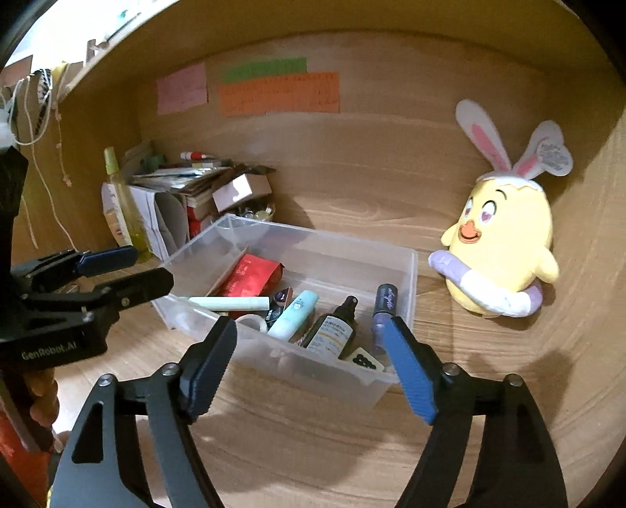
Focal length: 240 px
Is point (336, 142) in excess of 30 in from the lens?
no
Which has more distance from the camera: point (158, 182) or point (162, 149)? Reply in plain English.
Comparing point (158, 182) and point (162, 149), the more distant object is point (162, 149).
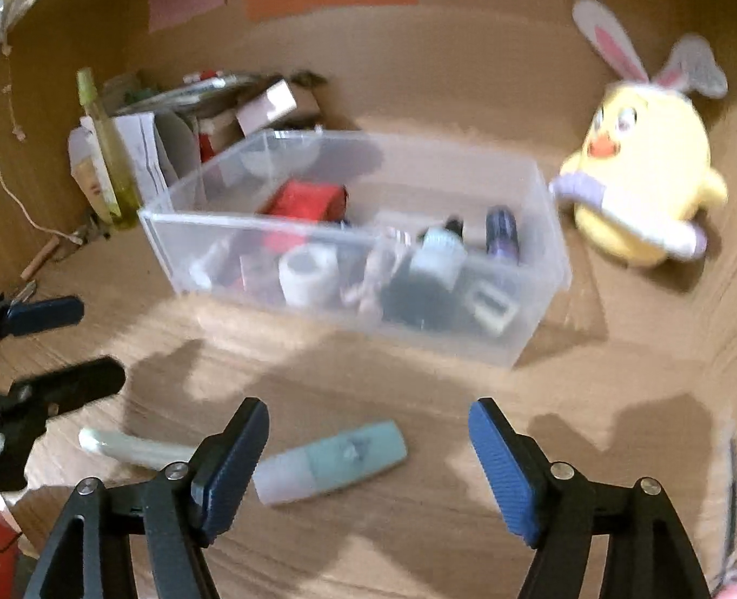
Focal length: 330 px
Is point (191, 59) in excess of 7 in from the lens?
yes
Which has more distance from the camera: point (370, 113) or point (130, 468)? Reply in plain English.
Comparing point (370, 113) and point (130, 468), the more distant object is point (370, 113).
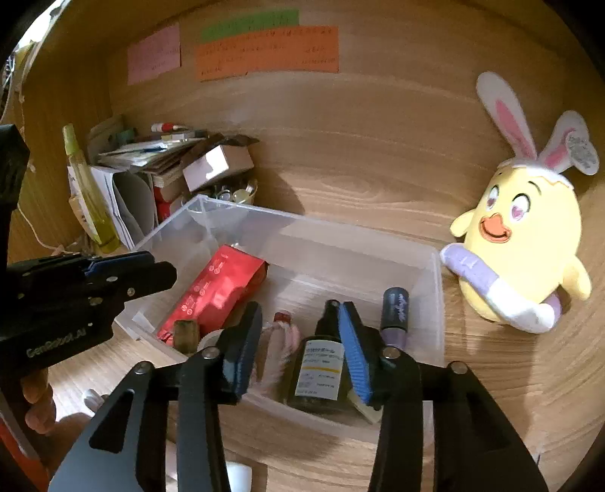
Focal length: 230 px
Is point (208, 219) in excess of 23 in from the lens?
no
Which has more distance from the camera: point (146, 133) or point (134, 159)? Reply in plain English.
Comparing point (146, 133) and point (134, 159), the more distant object is point (146, 133).
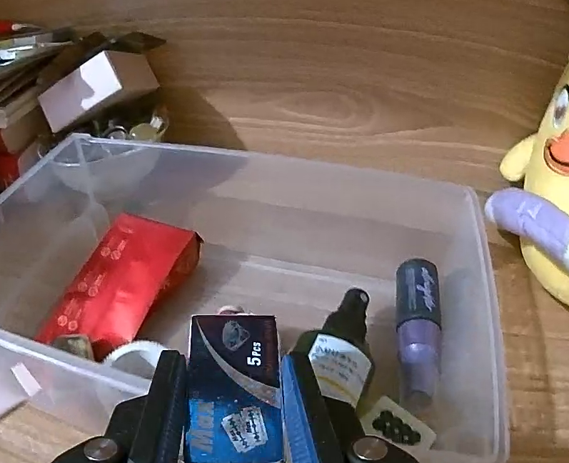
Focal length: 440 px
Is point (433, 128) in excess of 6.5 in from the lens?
yes
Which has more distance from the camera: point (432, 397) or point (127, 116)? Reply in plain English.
Comparing point (432, 397) and point (127, 116), the more distant object is point (127, 116).
